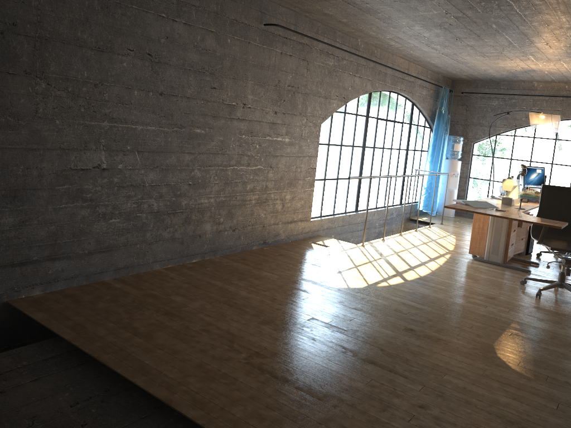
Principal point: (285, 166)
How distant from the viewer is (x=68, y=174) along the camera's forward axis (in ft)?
11.2

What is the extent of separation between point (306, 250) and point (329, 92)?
1.92m

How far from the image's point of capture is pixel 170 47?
3.96 m

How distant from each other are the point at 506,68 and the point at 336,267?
14.7ft

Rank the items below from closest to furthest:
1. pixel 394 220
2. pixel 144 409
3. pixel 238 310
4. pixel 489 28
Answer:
pixel 144 409 → pixel 238 310 → pixel 489 28 → pixel 394 220

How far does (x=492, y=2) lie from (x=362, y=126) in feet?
100

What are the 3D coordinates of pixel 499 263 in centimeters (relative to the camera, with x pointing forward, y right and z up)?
(555, 241, -110)

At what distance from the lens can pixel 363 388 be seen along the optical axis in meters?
2.54

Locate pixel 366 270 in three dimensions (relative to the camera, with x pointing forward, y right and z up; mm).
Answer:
(4791, 790, -1016)

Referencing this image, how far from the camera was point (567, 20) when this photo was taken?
4.42m

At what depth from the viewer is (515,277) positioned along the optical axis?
201 inches

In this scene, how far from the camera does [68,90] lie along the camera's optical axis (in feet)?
10.9

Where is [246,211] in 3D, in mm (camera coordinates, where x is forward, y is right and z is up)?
(4984, -392, -459)

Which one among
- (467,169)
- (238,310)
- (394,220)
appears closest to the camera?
(238,310)

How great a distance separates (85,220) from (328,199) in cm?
1772

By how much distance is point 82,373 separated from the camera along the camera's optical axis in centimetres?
255

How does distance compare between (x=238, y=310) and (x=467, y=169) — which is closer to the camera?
(x=238, y=310)

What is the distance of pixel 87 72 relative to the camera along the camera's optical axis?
3.42m

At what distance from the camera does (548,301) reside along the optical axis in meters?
4.41

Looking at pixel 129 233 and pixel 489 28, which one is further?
pixel 489 28

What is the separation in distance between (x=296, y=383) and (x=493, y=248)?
385cm

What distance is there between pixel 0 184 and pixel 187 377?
5.55 ft

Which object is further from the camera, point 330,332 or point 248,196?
point 248,196
